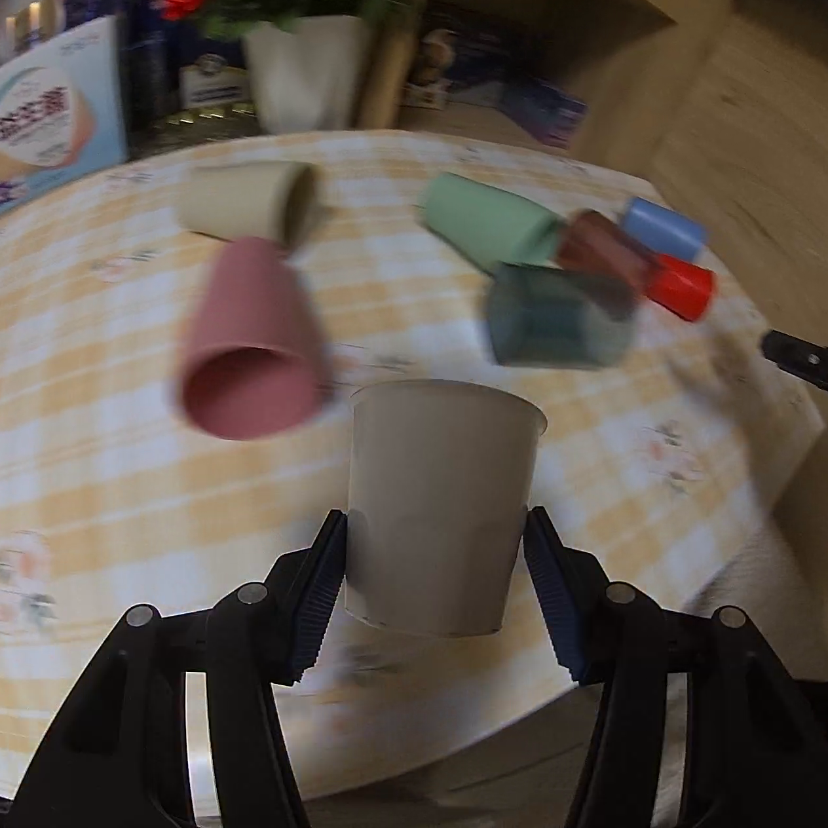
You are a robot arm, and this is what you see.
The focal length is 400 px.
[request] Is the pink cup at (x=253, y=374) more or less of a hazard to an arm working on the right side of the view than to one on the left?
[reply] less
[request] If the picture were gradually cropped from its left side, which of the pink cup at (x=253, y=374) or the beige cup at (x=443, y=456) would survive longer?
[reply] the beige cup
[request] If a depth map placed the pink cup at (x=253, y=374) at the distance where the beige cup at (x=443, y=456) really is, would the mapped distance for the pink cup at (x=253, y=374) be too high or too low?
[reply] too low
